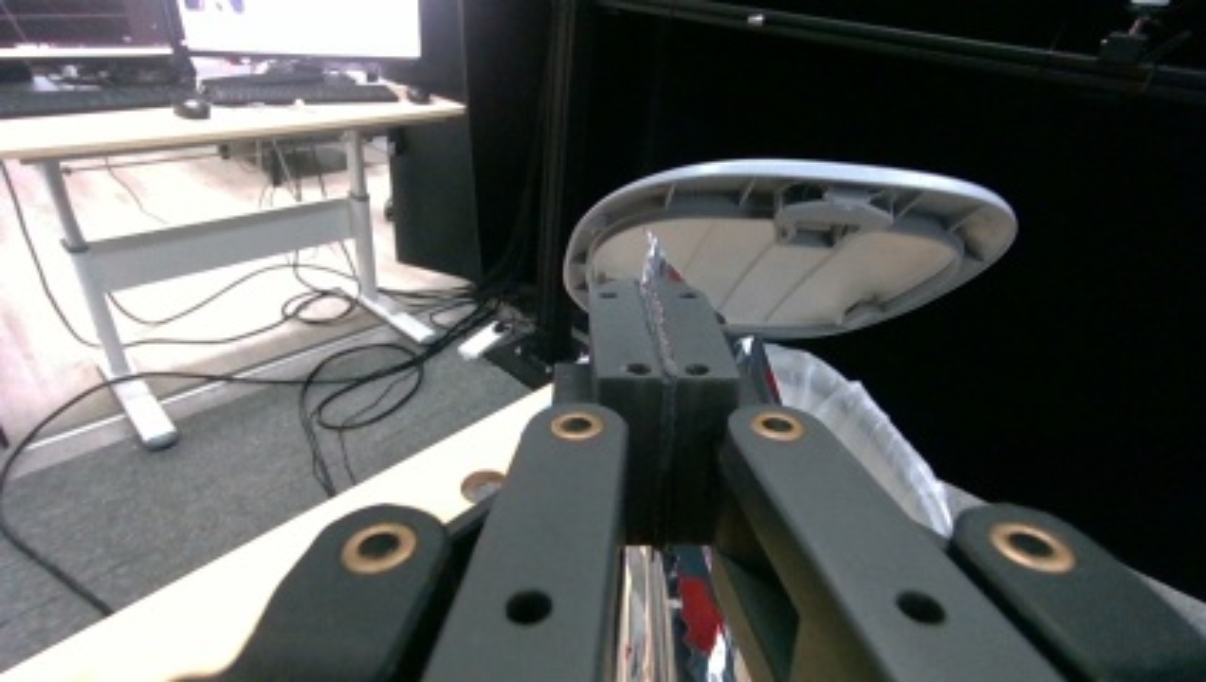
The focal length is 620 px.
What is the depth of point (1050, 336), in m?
1.047
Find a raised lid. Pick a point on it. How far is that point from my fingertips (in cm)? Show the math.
Where the fingertips would meet: pixel (630, 314), depth ≈ 10.8 cm
Raised lid: pixel (797, 240), depth ≈ 24.8 cm
Ahead = object depth − fingertip depth = 24.8 − 10.8 = 14.0 cm
Right of the fingertips ≈ 7.4 cm
Down from the fingertips ≈ -3.6 cm
Total distance = √(ahead² + right² + down²) = √(14.0² + 7.4² + (-3.6)²) = 16.2 cm
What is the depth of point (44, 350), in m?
1.751
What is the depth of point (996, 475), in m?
1.200
